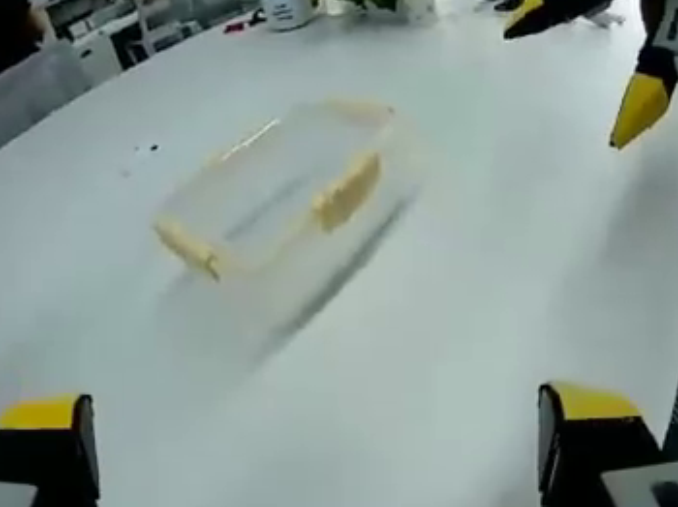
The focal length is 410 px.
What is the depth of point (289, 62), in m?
0.681
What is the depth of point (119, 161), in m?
0.518
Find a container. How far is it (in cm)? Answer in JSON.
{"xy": [301, 240], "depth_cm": 23.1}
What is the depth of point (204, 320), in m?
0.273
